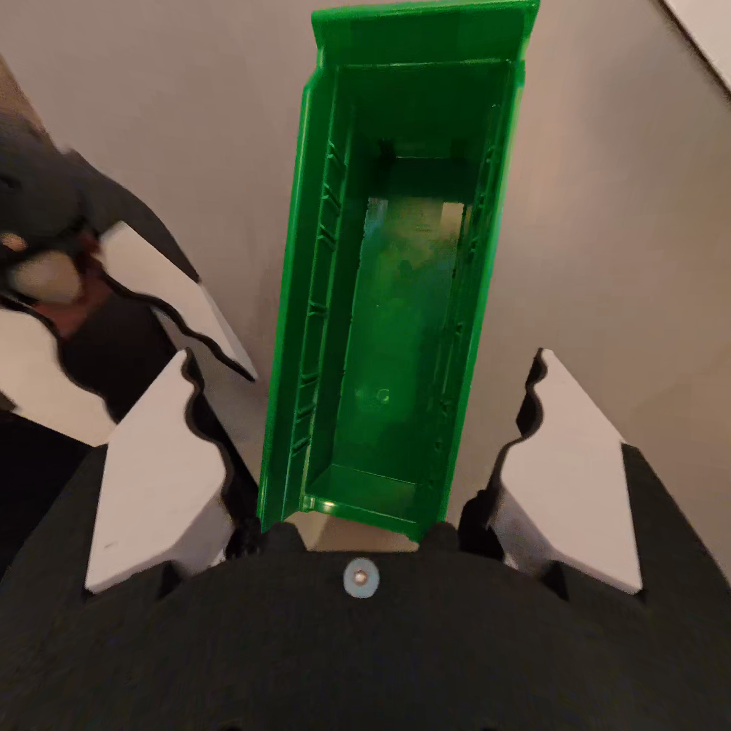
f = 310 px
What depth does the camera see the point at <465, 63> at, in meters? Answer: Around 0.161m.
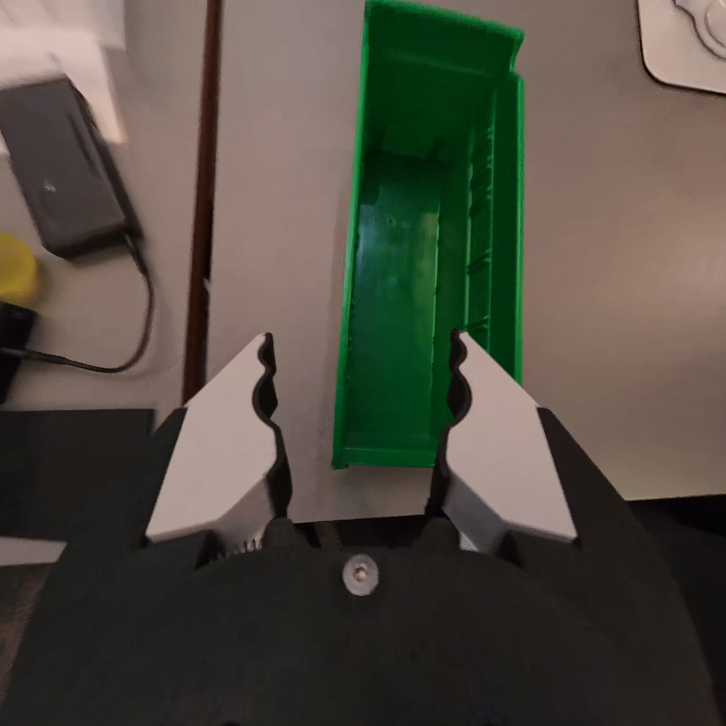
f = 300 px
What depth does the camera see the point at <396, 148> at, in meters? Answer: Around 0.284m.
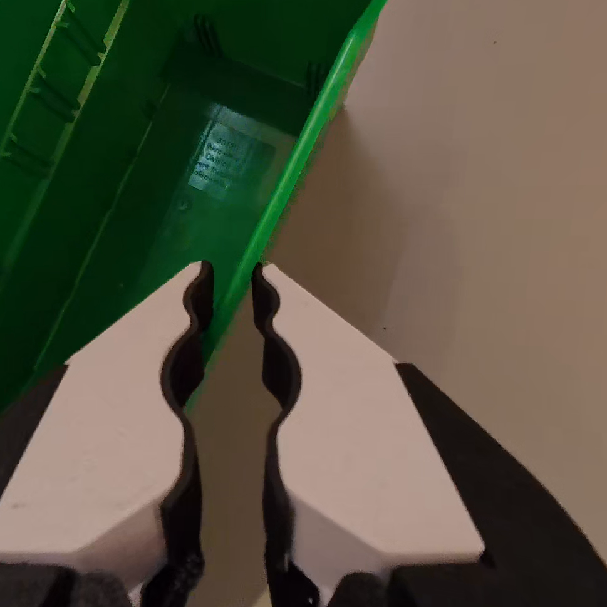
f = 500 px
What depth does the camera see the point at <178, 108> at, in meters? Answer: Around 0.224m.
